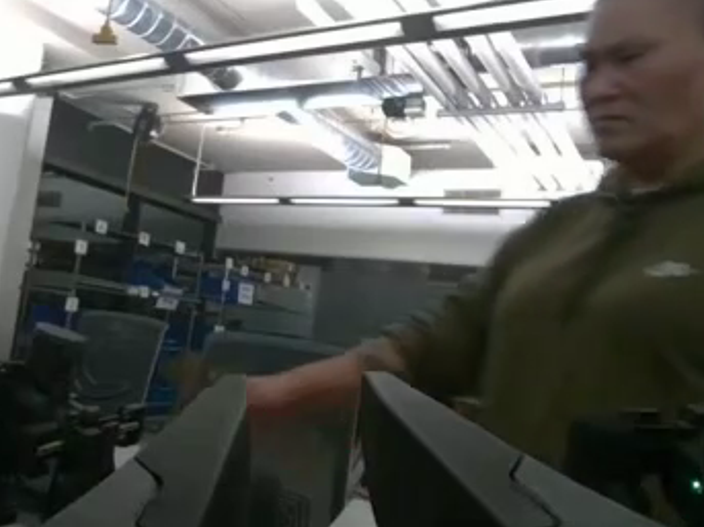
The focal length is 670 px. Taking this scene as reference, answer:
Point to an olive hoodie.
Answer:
(678, 286)

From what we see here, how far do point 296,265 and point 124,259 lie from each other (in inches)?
53.73

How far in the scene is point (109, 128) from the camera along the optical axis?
16.751ft

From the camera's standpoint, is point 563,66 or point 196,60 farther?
point 563,66

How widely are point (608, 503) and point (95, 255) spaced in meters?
5.273

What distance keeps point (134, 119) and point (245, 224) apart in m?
1.238

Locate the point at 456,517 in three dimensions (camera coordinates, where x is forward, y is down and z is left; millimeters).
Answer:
(72, 27, -11)

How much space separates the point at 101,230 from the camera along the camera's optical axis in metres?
4.993

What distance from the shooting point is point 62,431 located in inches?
32.80

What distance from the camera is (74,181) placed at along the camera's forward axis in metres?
4.924

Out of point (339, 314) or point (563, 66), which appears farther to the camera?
point (339, 314)

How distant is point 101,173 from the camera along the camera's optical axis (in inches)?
198.38

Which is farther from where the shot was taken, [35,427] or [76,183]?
[76,183]

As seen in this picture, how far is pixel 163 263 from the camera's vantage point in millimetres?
5225

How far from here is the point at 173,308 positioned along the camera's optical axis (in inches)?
205.31

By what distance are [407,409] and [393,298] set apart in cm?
497.3

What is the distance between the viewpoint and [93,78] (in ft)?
10.618

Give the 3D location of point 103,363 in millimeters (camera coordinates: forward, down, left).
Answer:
(2380, 377, 930)
